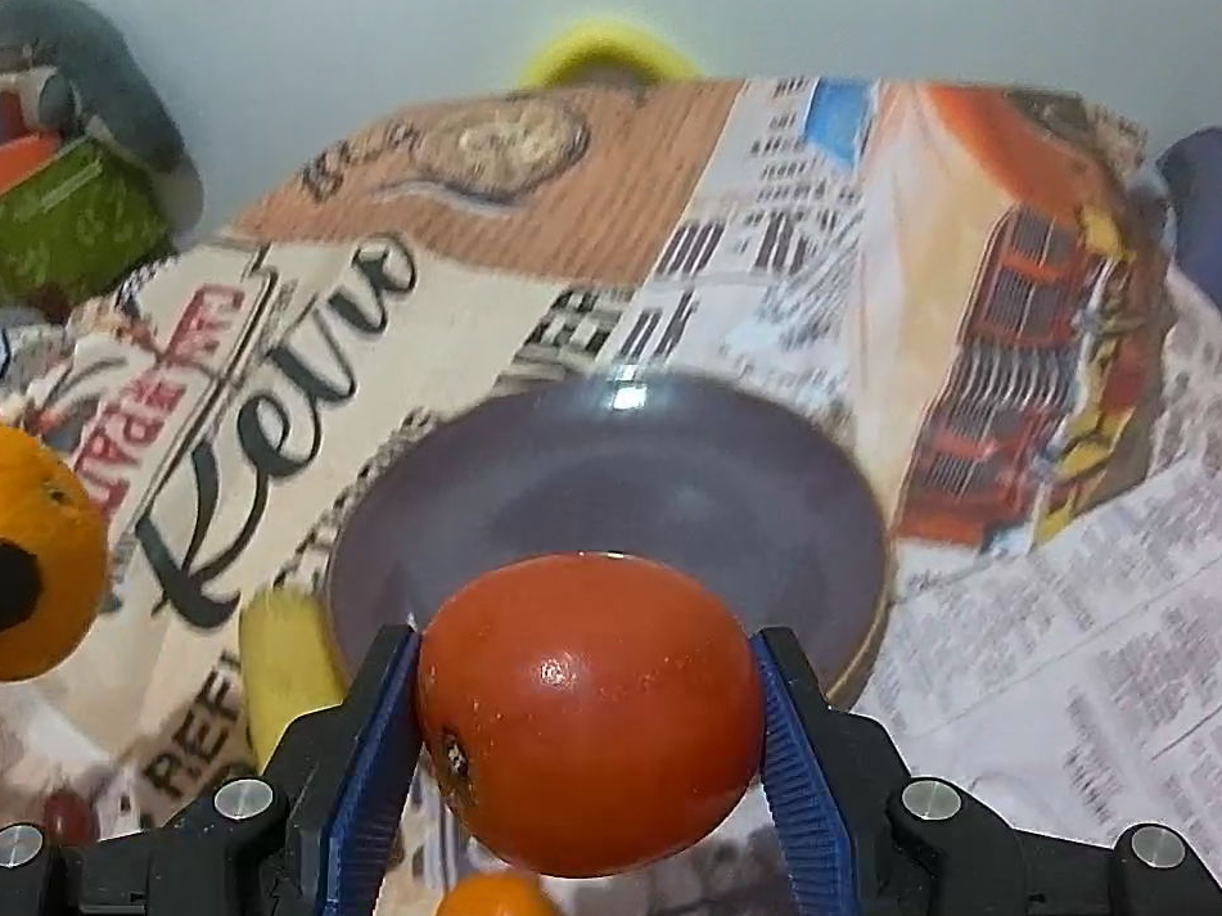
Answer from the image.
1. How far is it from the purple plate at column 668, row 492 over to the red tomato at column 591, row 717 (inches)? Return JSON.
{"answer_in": 8.4}
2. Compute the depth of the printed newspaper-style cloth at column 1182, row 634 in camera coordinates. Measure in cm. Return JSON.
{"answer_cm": 20.5}
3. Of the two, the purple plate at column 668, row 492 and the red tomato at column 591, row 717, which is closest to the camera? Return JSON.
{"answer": "red tomato"}
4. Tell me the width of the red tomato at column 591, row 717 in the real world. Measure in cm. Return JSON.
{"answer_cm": 4.5}
